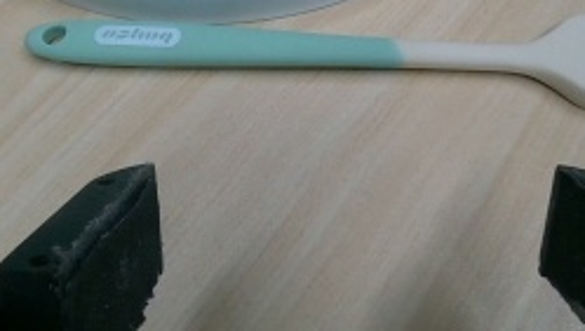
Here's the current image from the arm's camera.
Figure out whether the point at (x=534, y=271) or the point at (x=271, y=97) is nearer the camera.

point at (x=534, y=271)

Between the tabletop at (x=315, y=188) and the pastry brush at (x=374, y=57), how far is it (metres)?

0.043

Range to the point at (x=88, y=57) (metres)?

0.147

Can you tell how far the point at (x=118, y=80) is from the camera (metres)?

0.150

